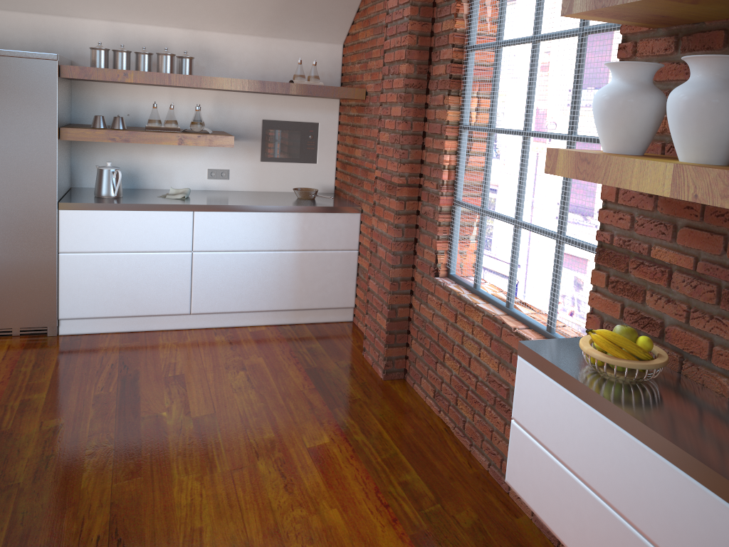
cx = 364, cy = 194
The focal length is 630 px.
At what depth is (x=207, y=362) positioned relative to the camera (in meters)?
3.75

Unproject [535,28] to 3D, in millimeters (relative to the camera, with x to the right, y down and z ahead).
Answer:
(724, -704, 2659)

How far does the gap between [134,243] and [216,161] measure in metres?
1.04

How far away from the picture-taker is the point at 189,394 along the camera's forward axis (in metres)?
3.33

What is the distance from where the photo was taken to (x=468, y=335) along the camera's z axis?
3012 mm

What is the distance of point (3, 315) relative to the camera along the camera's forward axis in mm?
3873

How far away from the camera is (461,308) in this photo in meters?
3.05

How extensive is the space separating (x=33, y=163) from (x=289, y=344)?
6.38 feet

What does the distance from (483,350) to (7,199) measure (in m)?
2.94

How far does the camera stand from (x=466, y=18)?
3.21m

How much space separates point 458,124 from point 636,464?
206 cm

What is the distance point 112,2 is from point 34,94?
95 cm

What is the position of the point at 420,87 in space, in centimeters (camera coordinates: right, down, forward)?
(31, -59, 347)

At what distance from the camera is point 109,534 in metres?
2.23

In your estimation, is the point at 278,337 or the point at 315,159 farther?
the point at 315,159

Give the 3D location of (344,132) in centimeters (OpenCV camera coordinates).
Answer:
(-16, -50, 498)

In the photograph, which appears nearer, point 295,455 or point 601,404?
point 601,404

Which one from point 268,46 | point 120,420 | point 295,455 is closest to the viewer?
point 295,455

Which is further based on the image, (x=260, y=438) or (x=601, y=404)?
(x=260, y=438)

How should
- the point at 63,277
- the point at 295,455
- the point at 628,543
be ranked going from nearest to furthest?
the point at 628,543
the point at 295,455
the point at 63,277

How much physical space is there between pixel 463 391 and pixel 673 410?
5.11ft

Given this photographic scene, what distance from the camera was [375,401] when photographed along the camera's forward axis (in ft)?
11.1

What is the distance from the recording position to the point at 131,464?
2.66 meters
